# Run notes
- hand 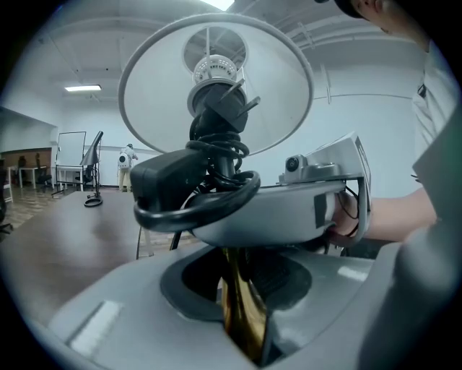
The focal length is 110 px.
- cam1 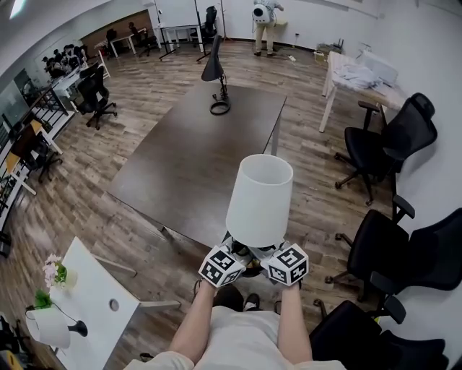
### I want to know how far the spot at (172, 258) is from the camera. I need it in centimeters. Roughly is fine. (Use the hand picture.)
5 cm

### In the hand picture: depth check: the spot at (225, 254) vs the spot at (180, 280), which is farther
The spot at (225, 254)

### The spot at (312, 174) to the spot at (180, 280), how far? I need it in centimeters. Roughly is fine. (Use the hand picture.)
15 cm

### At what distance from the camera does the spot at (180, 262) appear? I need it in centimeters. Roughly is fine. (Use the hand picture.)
4 cm

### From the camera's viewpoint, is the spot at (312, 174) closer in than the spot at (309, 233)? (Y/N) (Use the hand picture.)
N

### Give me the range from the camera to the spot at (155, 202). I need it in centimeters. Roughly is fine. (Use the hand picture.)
5 cm

